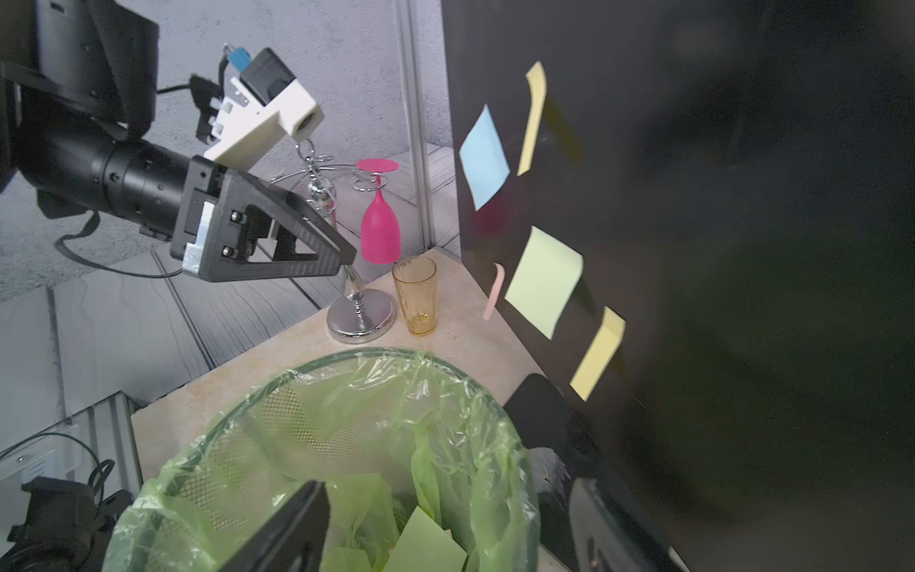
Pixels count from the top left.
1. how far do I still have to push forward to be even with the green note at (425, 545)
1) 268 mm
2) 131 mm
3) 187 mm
2
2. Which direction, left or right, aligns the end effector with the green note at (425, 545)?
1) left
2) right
1
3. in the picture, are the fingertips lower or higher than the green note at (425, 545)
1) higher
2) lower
1
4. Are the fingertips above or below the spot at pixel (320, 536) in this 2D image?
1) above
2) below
1
